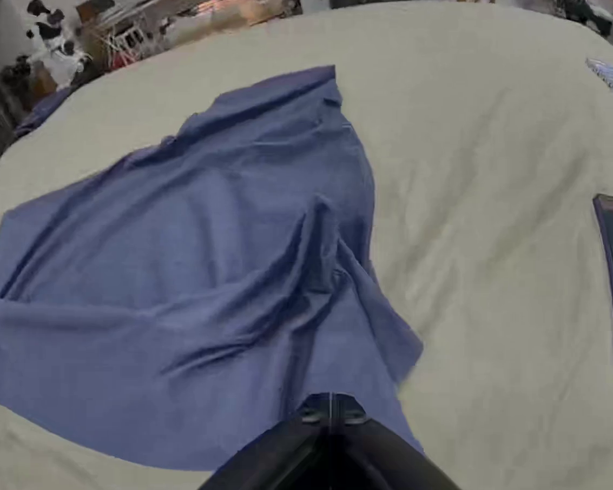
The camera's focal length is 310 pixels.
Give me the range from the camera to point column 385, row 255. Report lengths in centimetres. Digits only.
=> 22.2
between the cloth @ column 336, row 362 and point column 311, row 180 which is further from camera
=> point column 311, row 180
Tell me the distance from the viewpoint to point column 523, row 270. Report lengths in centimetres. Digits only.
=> 18.8
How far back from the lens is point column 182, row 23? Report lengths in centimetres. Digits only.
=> 159.2
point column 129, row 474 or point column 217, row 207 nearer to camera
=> point column 129, row 474
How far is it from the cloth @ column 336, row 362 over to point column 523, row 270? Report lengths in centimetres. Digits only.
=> 15.1
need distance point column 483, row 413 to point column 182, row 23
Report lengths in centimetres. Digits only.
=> 232.6
